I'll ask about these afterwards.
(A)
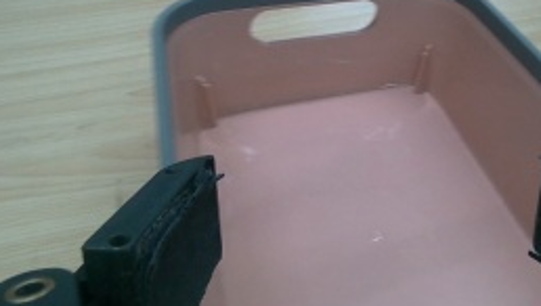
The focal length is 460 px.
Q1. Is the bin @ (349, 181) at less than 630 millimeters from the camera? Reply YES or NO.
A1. YES

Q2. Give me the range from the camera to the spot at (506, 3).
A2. About 422 millimeters

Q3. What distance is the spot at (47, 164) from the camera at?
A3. About 302 millimeters

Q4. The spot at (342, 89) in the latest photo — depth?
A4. About 327 millimeters

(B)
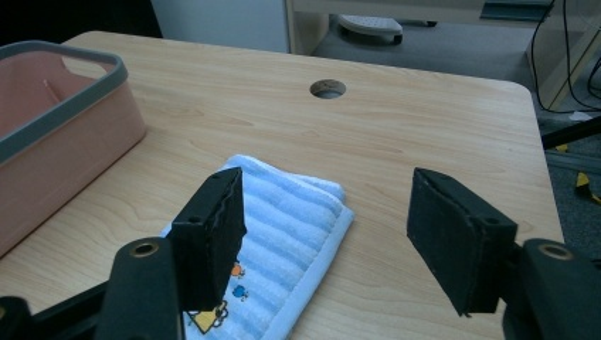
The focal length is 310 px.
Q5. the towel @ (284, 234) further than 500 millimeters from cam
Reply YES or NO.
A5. NO

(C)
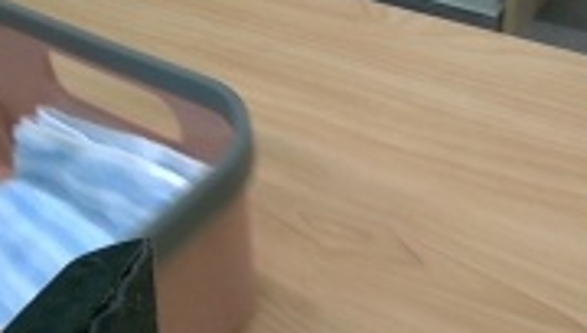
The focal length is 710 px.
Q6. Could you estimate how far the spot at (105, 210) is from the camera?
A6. About 283 millimeters

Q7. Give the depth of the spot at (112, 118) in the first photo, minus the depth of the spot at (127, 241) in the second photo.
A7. 63 millimeters

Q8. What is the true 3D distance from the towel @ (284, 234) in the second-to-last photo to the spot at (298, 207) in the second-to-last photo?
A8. About 28 millimeters

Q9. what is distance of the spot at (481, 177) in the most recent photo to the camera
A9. About 330 millimeters

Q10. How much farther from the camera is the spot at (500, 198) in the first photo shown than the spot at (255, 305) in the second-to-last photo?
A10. 59 millimeters

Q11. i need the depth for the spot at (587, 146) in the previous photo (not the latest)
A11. About 1115 millimeters

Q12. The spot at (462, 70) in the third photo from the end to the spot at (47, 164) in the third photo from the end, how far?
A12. About 271 millimeters

